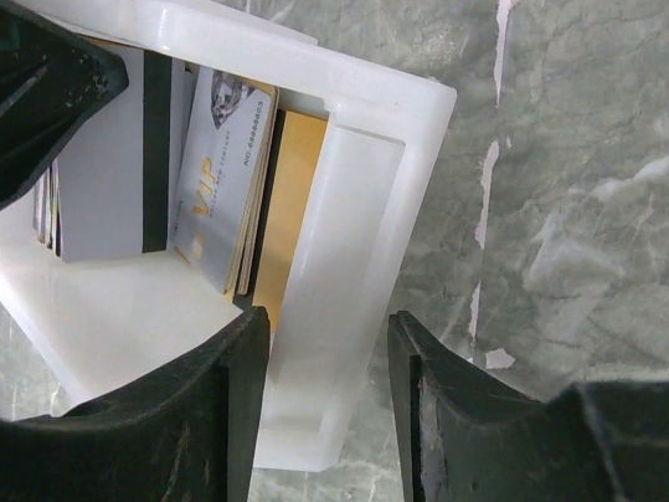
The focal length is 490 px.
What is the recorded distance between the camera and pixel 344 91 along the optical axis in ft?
0.381

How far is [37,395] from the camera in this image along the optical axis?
41.9 cm

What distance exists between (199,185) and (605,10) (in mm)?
161

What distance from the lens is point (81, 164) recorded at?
0.196 meters

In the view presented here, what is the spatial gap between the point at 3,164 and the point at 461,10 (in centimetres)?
14.4

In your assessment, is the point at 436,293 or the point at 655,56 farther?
the point at 436,293

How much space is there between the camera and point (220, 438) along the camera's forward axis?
10.2 cm

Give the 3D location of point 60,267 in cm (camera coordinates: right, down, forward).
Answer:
(-11.3, 0.7, 20.2)

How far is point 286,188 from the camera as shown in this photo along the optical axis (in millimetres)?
181

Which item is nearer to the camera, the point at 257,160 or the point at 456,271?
the point at 456,271

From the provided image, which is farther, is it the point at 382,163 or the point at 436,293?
the point at 436,293

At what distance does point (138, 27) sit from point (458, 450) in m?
0.111

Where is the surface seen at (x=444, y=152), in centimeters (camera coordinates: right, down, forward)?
(3.4, -3.0, 14.9)

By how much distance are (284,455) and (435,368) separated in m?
0.074

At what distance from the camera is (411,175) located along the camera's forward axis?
0.403 ft

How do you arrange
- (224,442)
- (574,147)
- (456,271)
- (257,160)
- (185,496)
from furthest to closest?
(257,160) > (456,271) > (574,147) > (224,442) > (185,496)

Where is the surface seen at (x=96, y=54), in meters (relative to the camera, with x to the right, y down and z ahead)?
(-0.081, -0.067, 0.168)

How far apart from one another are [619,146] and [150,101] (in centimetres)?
17.5

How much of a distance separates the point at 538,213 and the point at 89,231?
0.574 feet

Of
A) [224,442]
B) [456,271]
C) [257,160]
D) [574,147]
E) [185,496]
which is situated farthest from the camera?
[257,160]

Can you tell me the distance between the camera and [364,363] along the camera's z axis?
14.5cm

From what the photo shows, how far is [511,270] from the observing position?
139 millimetres

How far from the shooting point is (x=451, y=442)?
72 millimetres
